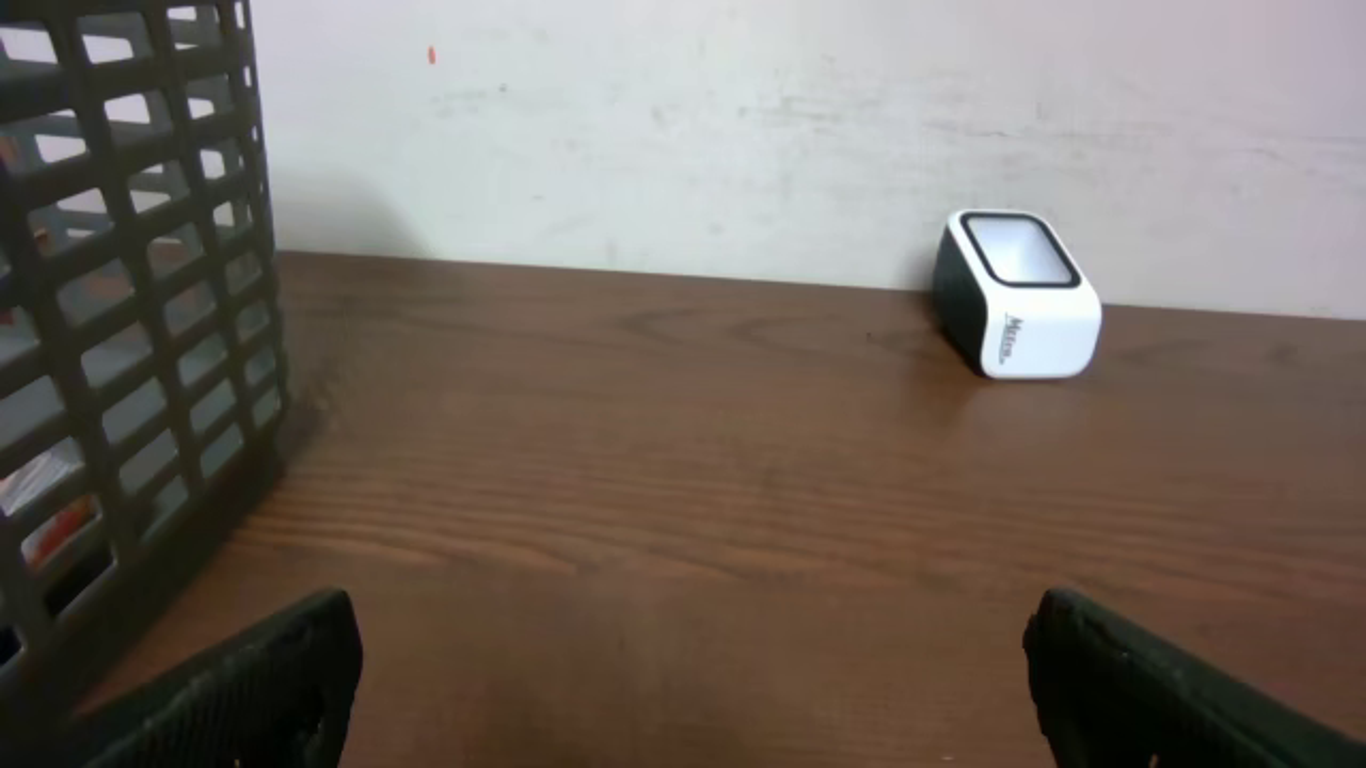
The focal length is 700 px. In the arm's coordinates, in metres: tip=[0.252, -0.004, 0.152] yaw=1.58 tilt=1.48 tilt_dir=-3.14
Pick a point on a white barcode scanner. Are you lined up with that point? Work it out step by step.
White barcode scanner: at (1017, 301)
Where the gripper would land, going straight down: below the image
Error right in the image ~ 0.231 m
Error up in the image ~ 0.368 m
Image right, in the arm's axes = (cos(yaw), sin(yaw)) = (cos(1.58), sin(1.58)) = (-0.009, 1.000)
Image up, in the arm's axes = (-sin(yaw), cos(yaw)) = (-1.000, -0.009)
Move = error right * image right + error up * image up = 0.231 * (-0.009, 1.000) + 0.368 * (-1.000, -0.009) = (-0.370, 0.228) m
Goal = tip + move = (0.252, -0.004) + (-0.370, 0.228) = (-0.118, 0.224) m
Length of the move = sqrt((-0.370)**2 + 0.228**2) = 0.435 m
Lined up (within 0.02 m)? 0.435 >= 0.02, so no
